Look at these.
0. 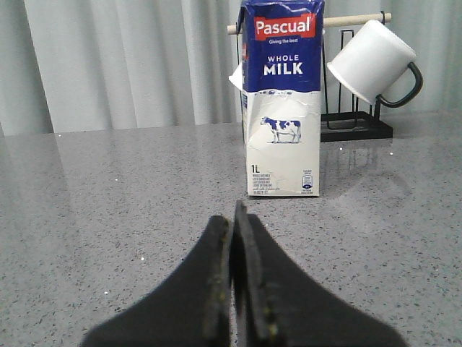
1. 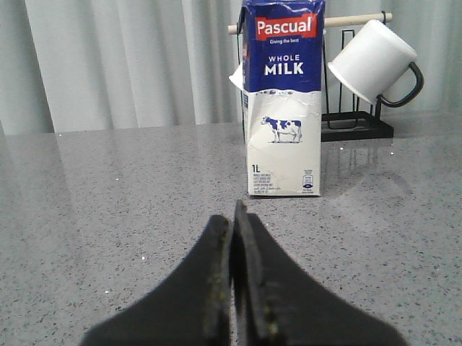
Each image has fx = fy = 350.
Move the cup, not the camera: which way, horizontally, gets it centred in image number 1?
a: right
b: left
b
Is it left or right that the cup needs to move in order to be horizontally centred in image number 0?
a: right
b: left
b
